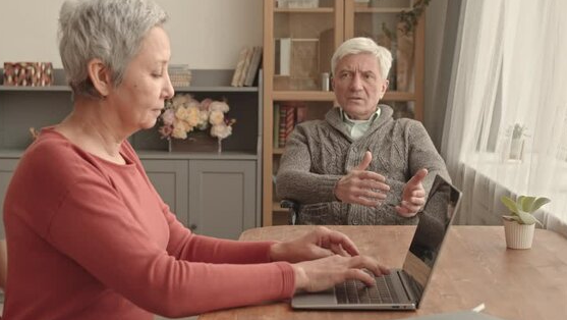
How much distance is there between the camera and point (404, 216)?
298cm

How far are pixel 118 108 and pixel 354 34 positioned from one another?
3.03 m

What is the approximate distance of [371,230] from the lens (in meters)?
2.63

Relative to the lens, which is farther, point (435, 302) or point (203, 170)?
point (203, 170)

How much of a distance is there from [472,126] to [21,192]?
2.58 meters

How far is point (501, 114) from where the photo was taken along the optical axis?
3.68 meters

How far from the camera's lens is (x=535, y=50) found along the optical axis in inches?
125

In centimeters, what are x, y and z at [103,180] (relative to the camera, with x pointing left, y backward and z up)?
(34, -172, -4)

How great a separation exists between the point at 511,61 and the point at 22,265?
234cm

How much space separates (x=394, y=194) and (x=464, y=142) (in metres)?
0.87

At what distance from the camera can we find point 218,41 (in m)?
5.13

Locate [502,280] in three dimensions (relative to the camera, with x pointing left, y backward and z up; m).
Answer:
(-0.49, -2.05, -0.27)

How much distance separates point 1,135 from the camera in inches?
205

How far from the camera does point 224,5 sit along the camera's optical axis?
5.11 metres

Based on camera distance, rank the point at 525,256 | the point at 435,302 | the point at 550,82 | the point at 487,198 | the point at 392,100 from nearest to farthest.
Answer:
the point at 435,302 → the point at 525,256 → the point at 550,82 → the point at 487,198 → the point at 392,100

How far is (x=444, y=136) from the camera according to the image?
4.40 m

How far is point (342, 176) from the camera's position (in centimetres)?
318

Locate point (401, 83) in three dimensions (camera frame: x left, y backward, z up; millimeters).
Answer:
(-617, -4771, 401)

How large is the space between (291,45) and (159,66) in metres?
2.96

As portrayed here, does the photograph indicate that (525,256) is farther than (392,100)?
No

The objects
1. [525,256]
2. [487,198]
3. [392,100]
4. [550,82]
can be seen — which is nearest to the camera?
[525,256]

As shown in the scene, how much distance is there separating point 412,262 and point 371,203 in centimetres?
89

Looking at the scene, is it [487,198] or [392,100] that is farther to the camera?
[392,100]
